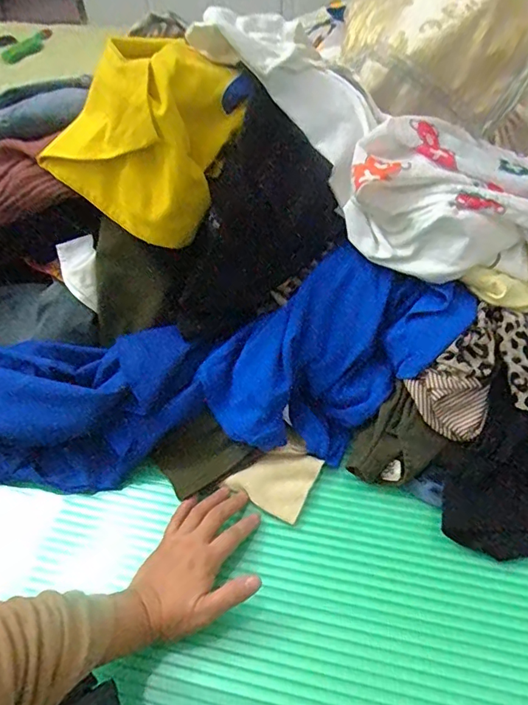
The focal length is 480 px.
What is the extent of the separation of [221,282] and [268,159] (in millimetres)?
140

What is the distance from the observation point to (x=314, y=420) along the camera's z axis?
0.558 metres

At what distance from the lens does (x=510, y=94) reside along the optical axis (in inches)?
27.74

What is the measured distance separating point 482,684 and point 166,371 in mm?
424

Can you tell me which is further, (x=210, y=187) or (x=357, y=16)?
(x=357, y=16)

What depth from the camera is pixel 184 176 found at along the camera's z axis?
488 mm

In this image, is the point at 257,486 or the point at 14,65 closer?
the point at 257,486

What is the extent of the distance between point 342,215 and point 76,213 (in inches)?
12.40

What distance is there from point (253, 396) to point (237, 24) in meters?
0.400

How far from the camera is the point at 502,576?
0.473 m

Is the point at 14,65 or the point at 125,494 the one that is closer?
the point at 125,494

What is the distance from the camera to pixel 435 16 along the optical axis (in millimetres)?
683

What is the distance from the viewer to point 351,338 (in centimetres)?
53.4

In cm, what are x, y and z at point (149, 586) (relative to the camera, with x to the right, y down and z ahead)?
(-10.4, 21.4, 43.9)

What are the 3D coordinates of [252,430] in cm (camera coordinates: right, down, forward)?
(-1.3, 8.8, 54.0)

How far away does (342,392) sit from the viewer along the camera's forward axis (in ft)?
1.801

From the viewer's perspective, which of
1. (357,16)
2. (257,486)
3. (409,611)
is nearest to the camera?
(409,611)

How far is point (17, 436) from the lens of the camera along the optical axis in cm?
53.3

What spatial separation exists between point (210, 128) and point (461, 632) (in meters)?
0.545

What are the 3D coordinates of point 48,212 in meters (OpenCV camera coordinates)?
(-0.256, -0.166, 0.570)

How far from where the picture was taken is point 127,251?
0.546 m

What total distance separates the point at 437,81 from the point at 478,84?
60 mm

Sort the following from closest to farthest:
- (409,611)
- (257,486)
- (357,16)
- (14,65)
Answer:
(409,611) < (257,486) < (357,16) < (14,65)
